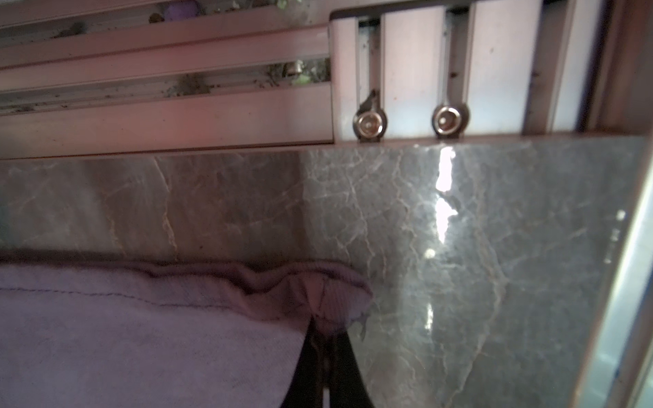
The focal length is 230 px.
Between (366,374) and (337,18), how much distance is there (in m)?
0.14

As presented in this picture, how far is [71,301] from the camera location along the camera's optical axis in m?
0.11

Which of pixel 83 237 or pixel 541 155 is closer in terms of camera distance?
pixel 541 155

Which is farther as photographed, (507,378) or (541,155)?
(507,378)

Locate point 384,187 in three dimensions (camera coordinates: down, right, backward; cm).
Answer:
(-0.5, 2.0, -8.0)

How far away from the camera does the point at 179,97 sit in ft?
0.32

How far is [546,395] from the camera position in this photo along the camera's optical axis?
9.6 centimetres

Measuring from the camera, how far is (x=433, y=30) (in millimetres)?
81

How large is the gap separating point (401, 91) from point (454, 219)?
0.05 meters

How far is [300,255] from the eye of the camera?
0.09 metres

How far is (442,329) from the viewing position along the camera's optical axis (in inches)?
3.65

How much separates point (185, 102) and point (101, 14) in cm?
8.8

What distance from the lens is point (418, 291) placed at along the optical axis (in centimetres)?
8.9

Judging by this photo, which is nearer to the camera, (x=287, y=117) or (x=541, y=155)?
(x=541, y=155)

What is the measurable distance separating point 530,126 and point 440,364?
97 mm

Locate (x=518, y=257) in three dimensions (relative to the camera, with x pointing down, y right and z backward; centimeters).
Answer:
(1.7, 6.6, -8.1)

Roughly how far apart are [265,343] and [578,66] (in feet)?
0.50

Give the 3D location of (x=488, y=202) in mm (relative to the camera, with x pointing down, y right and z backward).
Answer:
(-1, 54, -77)

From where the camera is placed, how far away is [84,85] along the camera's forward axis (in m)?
0.11

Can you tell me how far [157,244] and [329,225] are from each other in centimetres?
7.5

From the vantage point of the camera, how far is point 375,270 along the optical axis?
8.9cm
